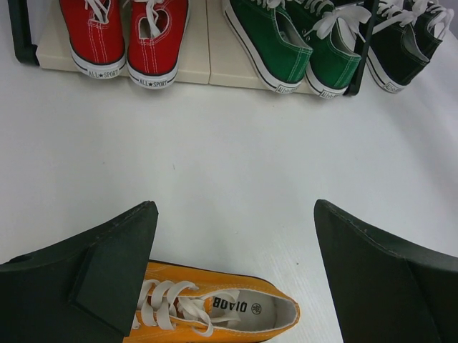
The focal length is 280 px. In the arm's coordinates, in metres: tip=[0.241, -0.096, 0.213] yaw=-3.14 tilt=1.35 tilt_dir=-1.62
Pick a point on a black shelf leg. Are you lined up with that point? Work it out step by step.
Black shelf leg: at (24, 49)
Going straight down, the gripper lands at: (197, 265)
Offset right in the image: about -0.245 m
Offset up in the image: about 0.252 m
Image right, in the arm's axes = (cos(yaw), sin(yaw)) = (cos(-3.14), sin(-3.14)) = (-1.000, -0.002)
Image up, in the arm's axes = (-sin(yaw), cos(yaw)) = (0.002, -1.000)
Move = offset right * image right + offset up * image up = -0.245 * (-1.000, -0.002) + 0.252 * (0.002, -1.000) = (0.246, -0.252) m
New position = tip + move = (0.241, -0.096) + (0.246, -0.252) = (0.487, -0.348) m
Length of the move = sqrt(0.246^2 + (-0.252)^2) = 0.352 m
Lined up (within 0.02 m)? 0.352 >= 0.02, so no
